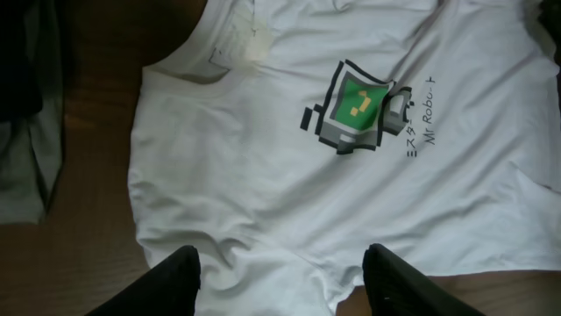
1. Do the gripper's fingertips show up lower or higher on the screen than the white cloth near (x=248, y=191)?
lower
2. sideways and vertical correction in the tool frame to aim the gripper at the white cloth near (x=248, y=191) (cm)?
left 3.4 cm and down 8.5 cm
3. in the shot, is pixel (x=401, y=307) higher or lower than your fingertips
lower
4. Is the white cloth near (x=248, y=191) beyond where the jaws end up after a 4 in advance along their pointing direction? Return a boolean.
true
